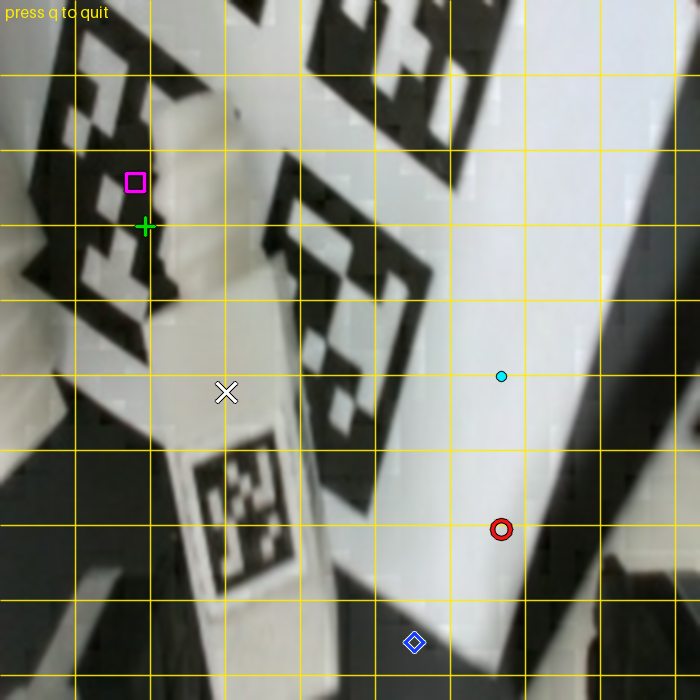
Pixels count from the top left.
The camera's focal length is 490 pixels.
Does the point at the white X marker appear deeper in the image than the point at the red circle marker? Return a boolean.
False
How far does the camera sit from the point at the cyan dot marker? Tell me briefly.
Approximately 14.9 cm.
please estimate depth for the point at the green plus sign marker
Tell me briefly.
Depth: 13.8 cm.
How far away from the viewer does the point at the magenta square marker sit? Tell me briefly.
Around 13.7 cm.
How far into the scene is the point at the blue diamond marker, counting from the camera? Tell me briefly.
Roughly 15.6 cm from the viewpoint.
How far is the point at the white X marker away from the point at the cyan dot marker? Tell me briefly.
roughly 8.1 cm
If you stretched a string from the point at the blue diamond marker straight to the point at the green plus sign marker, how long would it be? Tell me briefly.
It's about 10.7 cm.
